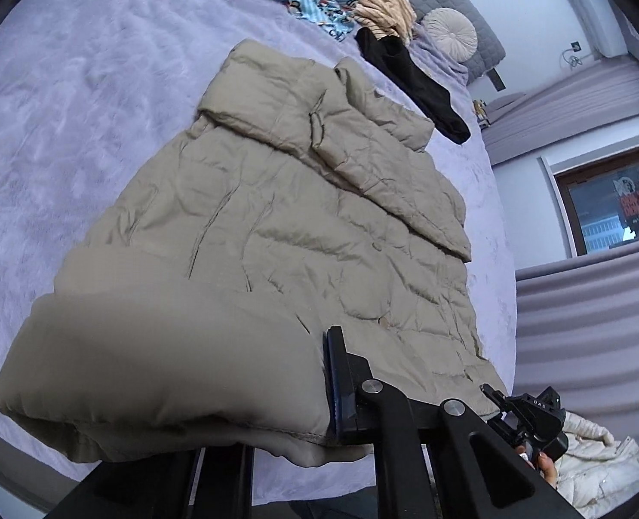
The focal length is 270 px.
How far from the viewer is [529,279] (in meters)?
1.036

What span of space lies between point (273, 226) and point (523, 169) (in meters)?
1.918

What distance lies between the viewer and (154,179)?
19.1 centimetres

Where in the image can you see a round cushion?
[449, 32]

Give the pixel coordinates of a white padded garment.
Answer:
(595, 467)

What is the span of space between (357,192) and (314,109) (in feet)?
0.433

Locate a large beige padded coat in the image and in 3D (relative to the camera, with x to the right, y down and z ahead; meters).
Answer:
[277, 213], at (-0.042, -0.046, 0.260)

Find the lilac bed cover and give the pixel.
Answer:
[75, 114]

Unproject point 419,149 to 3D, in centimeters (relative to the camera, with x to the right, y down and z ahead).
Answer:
(20.3, -22.5, 48.4)

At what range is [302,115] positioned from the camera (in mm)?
304

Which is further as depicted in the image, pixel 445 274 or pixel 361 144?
pixel 445 274

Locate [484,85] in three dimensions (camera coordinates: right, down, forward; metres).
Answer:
(1.323, -1.394, 1.482)

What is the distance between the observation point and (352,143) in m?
0.351

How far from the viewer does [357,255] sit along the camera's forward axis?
0.983 ft

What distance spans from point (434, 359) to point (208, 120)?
416mm

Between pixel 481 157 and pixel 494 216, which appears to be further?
pixel 481 157

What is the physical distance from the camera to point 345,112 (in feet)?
1.147

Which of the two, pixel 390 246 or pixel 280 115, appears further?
pixel 390 246

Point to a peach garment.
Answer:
[380,2]

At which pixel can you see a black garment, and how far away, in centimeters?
[415, 80], 64.2 centimeters

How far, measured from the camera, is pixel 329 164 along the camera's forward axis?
0.319 m

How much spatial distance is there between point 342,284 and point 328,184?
0.130m

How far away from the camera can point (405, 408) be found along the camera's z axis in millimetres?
64
